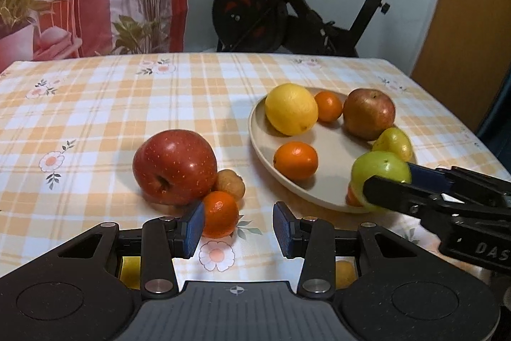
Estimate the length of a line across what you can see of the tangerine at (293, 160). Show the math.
Physical size ≈ 4.0 cm
Endpoints: (273, 160), (318, 160)
Size in the image = 318 - 273 = 45 px
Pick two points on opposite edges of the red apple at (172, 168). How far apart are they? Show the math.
Physical size ≈ 6.4 cm
Endpoints: (139, 185), (212, 149)
Size in the image = √((212 - 139)² + (185 - 149)²) = 81 px
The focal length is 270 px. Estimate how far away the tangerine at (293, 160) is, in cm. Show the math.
Depth = focal length · physical size / size in the image = 270 · 4.0 / 45 = 24.0 cm
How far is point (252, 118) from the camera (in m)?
0.28
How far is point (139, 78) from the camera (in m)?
0.37
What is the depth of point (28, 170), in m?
0.22
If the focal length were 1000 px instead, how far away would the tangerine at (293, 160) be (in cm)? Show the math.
Depth = focal length · physical size / size in the image = 1000 · 4.0 / 45 = 88.9 cm
